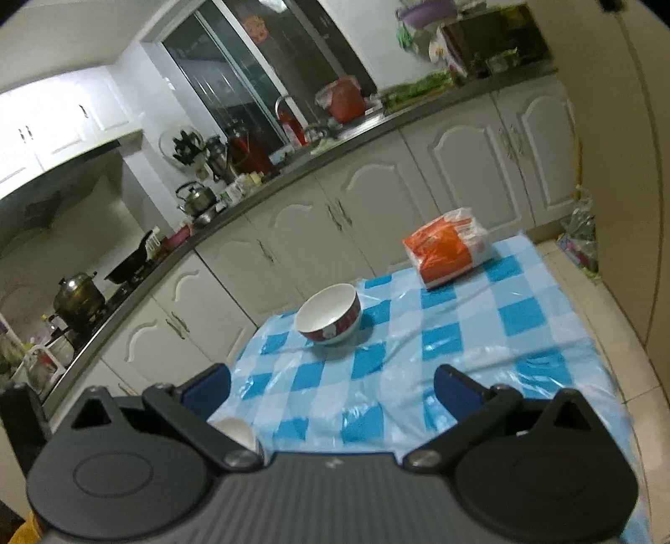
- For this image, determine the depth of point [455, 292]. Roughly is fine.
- approx. 41cm
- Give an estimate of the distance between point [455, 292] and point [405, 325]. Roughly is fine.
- approx. 8cm
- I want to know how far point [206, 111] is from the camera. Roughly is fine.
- approx. 155cm
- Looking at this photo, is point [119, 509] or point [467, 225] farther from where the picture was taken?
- point [467, 225]
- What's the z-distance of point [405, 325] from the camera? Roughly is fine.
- approx. 41cm
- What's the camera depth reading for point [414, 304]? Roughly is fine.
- approx. 43cm
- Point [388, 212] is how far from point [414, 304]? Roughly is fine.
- approx. 81cm
